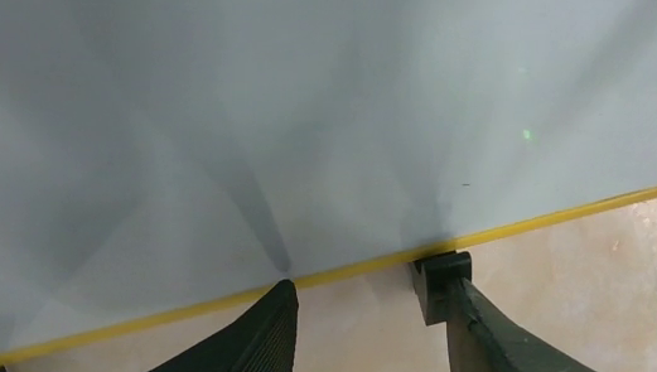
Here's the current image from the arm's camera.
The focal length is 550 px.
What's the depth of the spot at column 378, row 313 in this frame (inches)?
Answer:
7.1 in
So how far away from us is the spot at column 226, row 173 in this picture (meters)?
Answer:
0.174 m
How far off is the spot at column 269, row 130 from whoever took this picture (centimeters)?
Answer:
17.2 cm
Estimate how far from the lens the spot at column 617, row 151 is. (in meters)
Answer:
0.172 m
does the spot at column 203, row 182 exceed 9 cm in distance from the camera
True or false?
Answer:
true
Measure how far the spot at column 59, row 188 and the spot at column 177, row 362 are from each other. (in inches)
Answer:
4.2 in
